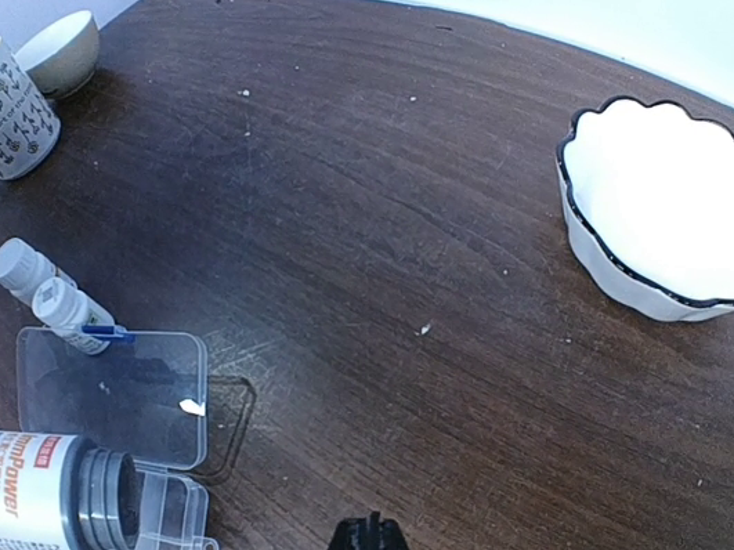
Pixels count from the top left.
If I'm looking through this camera, how far away is the scalloped white bowl at (673,220)? (in m) Around 0.234 meters.
depth of the spot at pixel (521,343)
(in m) Around 0.221 meters.
What is the true 3D distance from the scalloped white bowl at (673,220) to the spot at pixel (521,343)? (in m) Around 0.124 meters.
How far back from the lens is the spot at pixel (346,115)? (in m) Around 0.323 meters.
Between the spot at pixel (185,227) and the spot at pixel (60,82), what's closest to the camera? The spot at pixel (185,227).
In this photo, does the spot at pixel (396,339) lie less than 0.1 meters from the point the shot was taken from? (Y/N) N.
In this picture, how far from the camera is the spot at pixel (586,377)? (in m) Around 0.207 meters.
Please report the distance between the lens and the spot at pixel (452,455). (in m) Around 0.198 meters.
